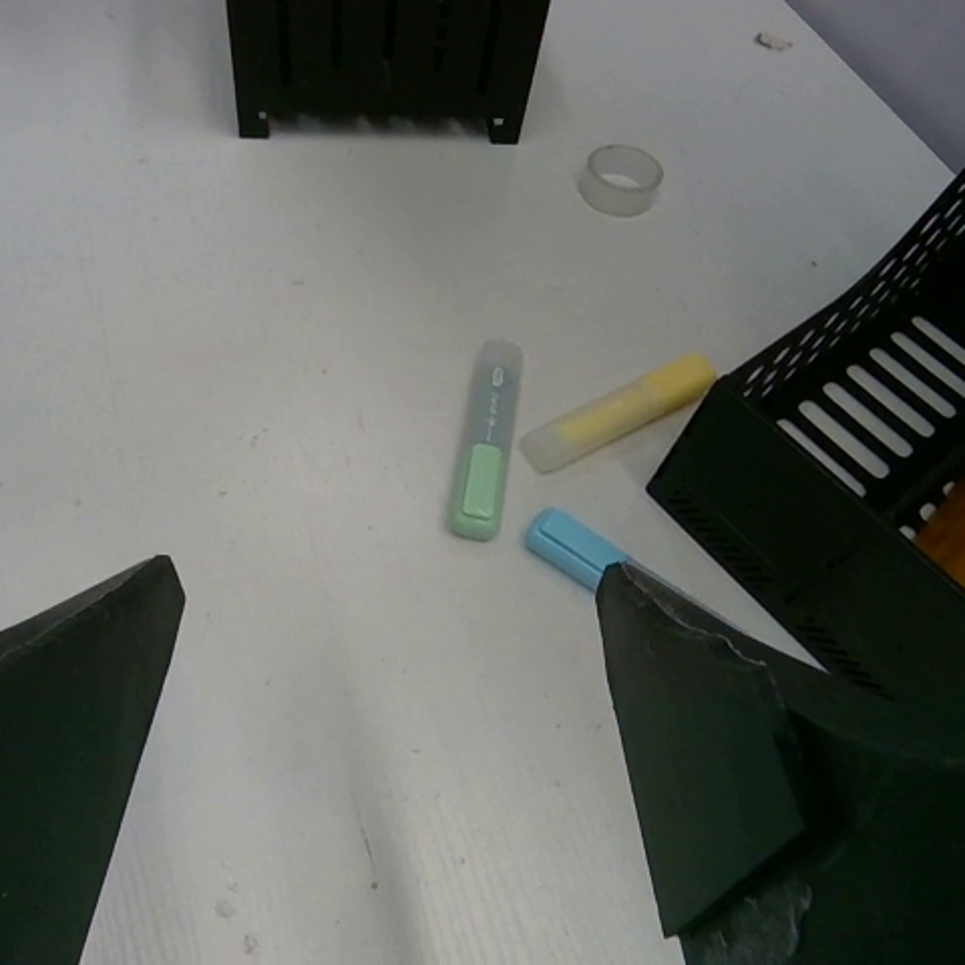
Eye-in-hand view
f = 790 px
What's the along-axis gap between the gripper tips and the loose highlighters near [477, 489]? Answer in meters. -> Along the tool axis, the loose highlighters near [477, 489] sits beyond the tool tip by 0.156 m.
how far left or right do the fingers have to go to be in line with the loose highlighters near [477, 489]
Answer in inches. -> With respect to the gripper tips, the lateral displacement of the loose highlighters near [477, 489] is 1.3 in right.
